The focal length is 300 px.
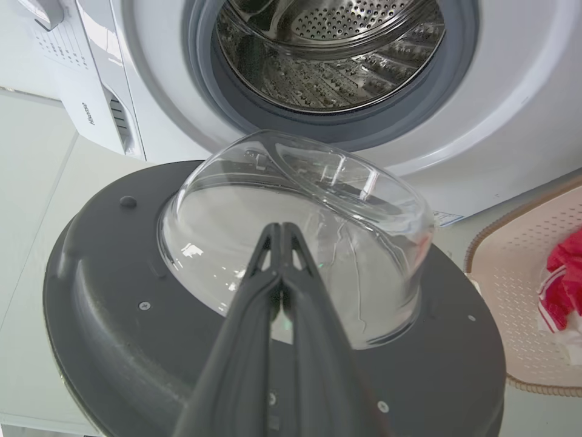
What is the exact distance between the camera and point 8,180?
42.06 inches

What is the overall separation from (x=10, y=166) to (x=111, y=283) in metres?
1.333

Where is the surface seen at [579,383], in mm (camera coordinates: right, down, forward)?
(347, 199, 362)

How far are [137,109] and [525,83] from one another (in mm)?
526

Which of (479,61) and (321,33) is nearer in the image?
(479,61)

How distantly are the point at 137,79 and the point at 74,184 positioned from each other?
0.986 metres

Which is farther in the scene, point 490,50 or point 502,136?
point 502,136

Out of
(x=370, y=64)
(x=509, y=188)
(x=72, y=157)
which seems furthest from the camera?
(x=72, y=157)

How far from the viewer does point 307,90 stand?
2.330 feet

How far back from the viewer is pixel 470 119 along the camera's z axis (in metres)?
0.430

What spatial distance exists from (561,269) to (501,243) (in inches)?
3.48

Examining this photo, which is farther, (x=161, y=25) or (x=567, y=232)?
(x=567, y=232)

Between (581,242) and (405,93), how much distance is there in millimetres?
335

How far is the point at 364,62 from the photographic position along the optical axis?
2.311 feet

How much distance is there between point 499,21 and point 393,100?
17.7 cm

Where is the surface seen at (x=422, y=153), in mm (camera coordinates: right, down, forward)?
(217, -109, 511)

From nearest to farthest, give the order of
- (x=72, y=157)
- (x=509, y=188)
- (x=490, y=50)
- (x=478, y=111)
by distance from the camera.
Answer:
(x=490, y=50) < (x=478, y=111) < (x=509, y=188) < (x=72, y=157)

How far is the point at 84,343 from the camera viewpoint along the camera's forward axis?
0.607 feet

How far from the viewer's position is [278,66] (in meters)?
0.725

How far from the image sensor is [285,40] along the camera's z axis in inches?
29.02

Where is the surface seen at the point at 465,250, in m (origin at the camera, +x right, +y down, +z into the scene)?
(0.406, 0.076, 0.722)

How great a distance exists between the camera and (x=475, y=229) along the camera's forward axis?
2.326 feet

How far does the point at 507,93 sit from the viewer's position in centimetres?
38.2
